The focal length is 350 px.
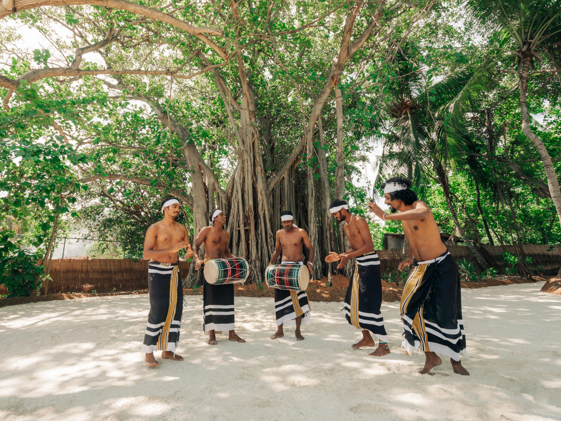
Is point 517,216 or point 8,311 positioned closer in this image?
point 8,311

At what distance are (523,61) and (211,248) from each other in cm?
998

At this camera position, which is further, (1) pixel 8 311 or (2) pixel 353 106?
(2) pixel 353 106

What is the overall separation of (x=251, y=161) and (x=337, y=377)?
6151 millimetres

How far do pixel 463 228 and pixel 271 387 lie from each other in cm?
1386

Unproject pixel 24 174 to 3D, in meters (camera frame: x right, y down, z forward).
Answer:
(-4.87, -0.69, 6.85)

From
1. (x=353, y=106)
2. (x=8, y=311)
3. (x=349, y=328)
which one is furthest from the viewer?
(x=353, y=106)

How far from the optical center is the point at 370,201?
2.94 m

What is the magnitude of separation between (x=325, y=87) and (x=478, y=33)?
6.20 metres

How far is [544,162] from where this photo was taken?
8888mm

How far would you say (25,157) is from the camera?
4189 millimetres

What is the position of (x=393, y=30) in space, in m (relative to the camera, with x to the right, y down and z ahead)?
(1.92, -3.07, 5.96)

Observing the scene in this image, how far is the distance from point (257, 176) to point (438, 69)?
4393 millimetres

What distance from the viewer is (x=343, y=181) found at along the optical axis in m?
7.59

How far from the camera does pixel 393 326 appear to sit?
464 centimetres

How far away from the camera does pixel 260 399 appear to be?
94.7 inches

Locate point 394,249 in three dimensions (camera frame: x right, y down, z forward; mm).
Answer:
(4161, 1415, 12712)

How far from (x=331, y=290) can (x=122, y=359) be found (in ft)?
16.0

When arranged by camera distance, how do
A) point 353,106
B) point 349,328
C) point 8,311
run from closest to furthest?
point 349,328
point 8,311
point 353,106

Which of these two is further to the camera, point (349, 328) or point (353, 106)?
point (353, 106)

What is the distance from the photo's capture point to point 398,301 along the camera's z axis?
22.8 ft

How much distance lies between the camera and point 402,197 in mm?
3252

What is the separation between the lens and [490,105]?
1212 cm
